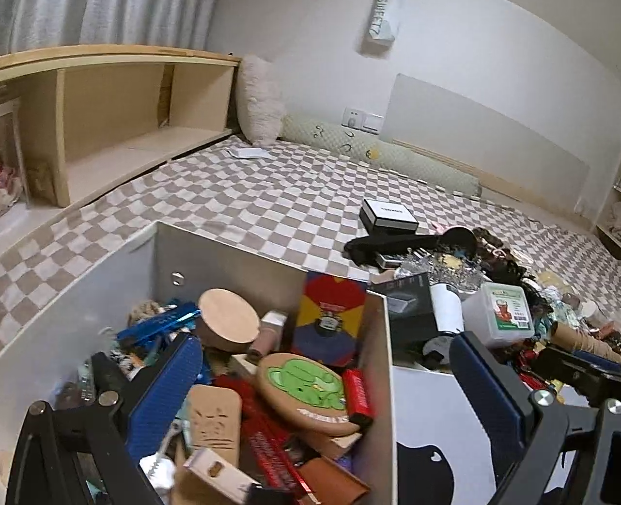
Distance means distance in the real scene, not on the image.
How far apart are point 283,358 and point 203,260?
0.453 feet

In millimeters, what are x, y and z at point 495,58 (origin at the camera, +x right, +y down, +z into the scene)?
(805, -857, 912)

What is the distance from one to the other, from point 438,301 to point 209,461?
374 mm

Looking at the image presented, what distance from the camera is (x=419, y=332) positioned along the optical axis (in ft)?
1.146

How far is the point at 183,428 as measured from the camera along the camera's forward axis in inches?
6.35

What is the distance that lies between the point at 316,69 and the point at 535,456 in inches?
53.63

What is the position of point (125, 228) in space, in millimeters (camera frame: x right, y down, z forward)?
(-317, -39, 438)

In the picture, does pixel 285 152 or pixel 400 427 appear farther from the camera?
pixel 285 152

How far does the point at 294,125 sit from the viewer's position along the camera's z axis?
3.720ft

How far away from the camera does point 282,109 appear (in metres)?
1.049

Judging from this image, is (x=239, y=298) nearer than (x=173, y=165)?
Yes

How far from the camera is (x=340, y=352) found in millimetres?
274

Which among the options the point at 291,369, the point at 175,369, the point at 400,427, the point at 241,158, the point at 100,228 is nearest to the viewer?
the point at 175,369

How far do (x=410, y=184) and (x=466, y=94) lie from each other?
53.3 centimetres

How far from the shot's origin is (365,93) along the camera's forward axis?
1.134m

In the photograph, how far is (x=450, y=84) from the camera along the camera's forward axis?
3.385ft

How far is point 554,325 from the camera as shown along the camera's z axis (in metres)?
0.394
